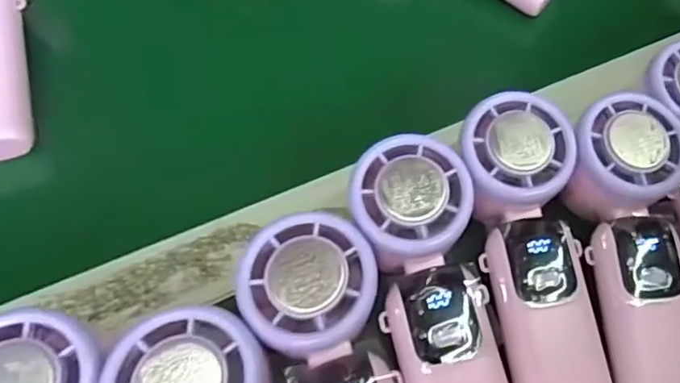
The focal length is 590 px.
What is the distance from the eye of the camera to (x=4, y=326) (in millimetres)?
248

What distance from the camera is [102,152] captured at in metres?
0.407

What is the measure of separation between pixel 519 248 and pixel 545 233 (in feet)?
0.050

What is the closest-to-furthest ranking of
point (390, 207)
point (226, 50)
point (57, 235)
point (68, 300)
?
point (390, 207)
point (68, 300)
point (57, 235)
point (226, 50)

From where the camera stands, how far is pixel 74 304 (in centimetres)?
30.8

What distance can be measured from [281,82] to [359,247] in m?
0.263

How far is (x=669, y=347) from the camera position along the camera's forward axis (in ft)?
0.838

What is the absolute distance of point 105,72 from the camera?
0.416 meters

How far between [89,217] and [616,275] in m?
0.312

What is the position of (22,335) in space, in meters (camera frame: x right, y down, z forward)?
(-0.112, 0.051, 0.245)

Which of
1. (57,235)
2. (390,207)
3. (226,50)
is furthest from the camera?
(226,50)

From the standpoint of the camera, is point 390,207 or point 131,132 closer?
point 390,207

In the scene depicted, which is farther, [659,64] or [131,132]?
[131,132]

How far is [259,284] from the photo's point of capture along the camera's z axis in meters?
0.249

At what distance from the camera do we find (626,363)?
0.258 m

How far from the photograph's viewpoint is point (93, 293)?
308 millimetres

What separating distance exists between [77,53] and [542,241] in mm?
316

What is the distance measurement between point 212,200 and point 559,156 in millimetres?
270

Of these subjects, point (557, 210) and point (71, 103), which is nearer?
point (557, 210)

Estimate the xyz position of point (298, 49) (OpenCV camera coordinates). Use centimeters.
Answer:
(-3.2, -11.6, 48.8)

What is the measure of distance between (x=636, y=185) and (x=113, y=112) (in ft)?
1.071

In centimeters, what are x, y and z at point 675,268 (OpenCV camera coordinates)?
(15.6, 3.6, 25.9)

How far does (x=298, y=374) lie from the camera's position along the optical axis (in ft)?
0.826
